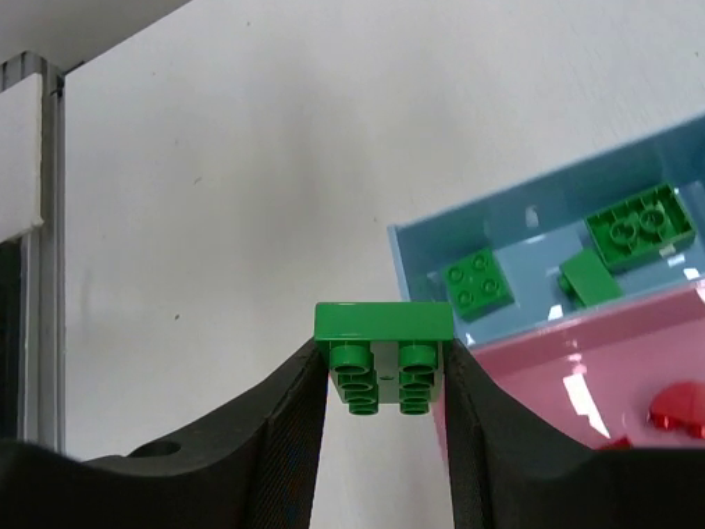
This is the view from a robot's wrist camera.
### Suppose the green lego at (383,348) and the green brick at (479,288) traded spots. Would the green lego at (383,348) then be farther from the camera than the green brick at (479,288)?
yes

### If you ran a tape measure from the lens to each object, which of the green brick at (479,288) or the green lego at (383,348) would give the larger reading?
the green brick

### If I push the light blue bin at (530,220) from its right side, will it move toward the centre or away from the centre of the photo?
toward the centre

